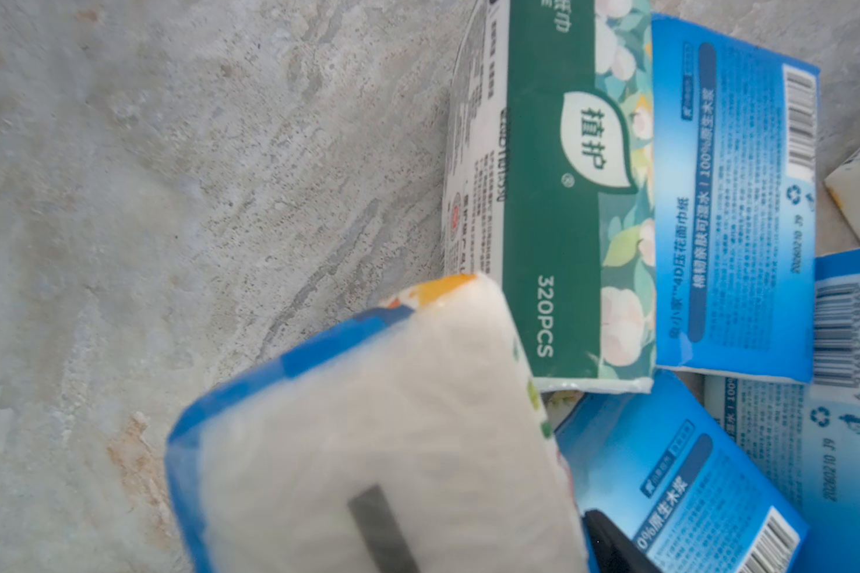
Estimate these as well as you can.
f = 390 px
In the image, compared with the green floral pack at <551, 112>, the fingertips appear lower.
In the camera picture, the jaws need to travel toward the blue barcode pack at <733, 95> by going up.
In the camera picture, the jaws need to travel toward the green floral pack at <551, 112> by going up.
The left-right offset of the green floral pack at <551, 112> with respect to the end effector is 3.6cm to the right.
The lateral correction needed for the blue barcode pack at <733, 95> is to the right.
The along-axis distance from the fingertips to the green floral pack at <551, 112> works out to 6.8cm.
